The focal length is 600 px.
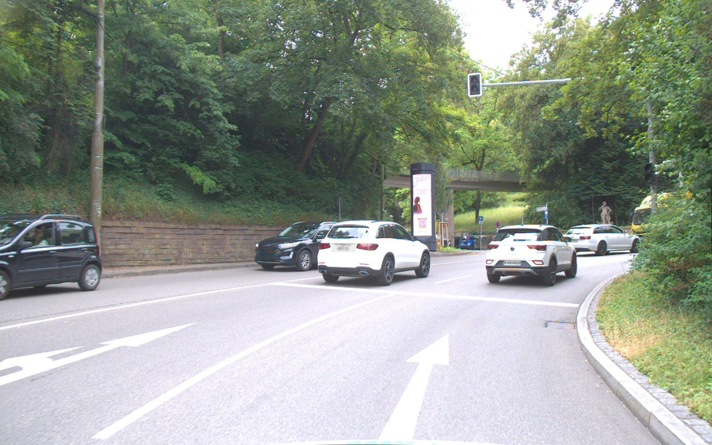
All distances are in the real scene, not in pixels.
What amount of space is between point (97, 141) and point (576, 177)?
50.7 m

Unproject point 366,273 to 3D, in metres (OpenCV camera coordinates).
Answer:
(0.12, 1.28, 14.80)

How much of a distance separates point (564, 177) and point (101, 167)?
4560 cm

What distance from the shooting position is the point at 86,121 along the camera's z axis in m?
20.6

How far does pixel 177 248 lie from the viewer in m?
22.9

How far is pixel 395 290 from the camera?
14.4 m

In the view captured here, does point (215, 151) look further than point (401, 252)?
Yes

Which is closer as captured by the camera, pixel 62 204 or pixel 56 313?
pixel 56 313

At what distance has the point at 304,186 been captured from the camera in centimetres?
3073

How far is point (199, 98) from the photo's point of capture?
83.0ft

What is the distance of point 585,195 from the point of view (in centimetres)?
5343

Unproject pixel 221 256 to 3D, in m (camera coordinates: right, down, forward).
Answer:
(-5.80, 1.48, 24.82)

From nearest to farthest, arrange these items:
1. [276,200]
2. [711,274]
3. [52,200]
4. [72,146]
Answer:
[711,274]
[52,200]
[72,146]
[276,200]

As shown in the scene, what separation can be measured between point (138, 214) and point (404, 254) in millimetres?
10637

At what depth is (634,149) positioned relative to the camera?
8.65 meters

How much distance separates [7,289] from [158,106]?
39.4 feet

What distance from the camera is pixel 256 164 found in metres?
29.6

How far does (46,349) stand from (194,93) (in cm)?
1808

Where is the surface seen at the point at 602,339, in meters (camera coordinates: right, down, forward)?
(3.20, 1.52, 7.94)

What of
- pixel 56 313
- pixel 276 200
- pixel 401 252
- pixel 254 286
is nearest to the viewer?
pixel 56 313

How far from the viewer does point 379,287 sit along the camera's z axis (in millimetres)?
15152

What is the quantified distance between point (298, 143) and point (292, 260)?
55.8 ft

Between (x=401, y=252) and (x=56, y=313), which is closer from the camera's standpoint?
(x=56, y=313)
